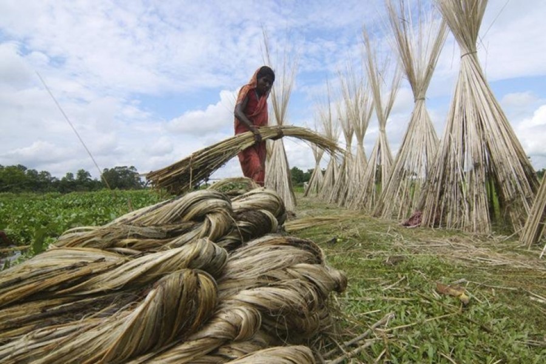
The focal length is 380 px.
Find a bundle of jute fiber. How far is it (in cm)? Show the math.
Position in the image: (185, 223)
Endpoints: (56, 241), (282, 208)
Size in the image = sqrt((282 - 56)^2 + (241 - 208)^2) = 228 px
True size: about 90.1 cm
Distance from the camera = focal length * true size / size in the image = 380 * 90.1 / 228 = 150.2 cm
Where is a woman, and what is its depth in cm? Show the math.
Position in the image: (253, 121)
Endpoints: (251, 177), (257, 69)
Size in the image = sqrt((257 - 251)^2 + (177 - 69)^2) = 108 px
True size: about 97.1 cm
Distance from the camera = focal length * true size / size in the image = 380 * 97.1 / 108 = 341.6 cm
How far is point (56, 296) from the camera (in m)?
1.21
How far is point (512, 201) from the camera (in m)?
2.82
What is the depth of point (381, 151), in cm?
512.3
